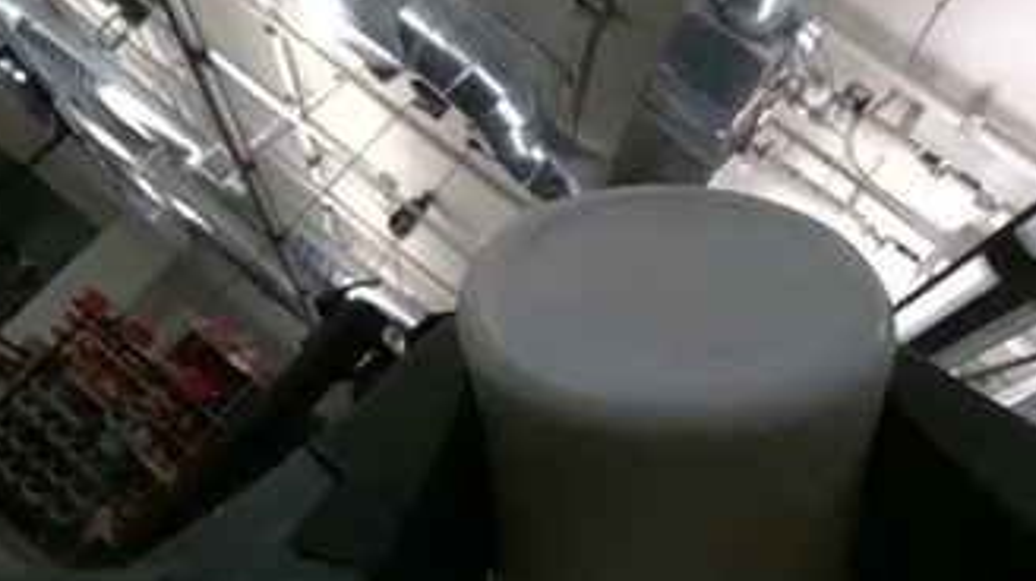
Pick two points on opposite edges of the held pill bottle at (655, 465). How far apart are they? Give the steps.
Actual size ≈ 3.3 cm
Edge pixels: (491, 465), (863, 465)
Size in the image = 863 - 491 = 372 px
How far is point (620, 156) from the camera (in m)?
3.52
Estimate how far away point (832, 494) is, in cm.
8.9
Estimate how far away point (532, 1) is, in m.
3.80
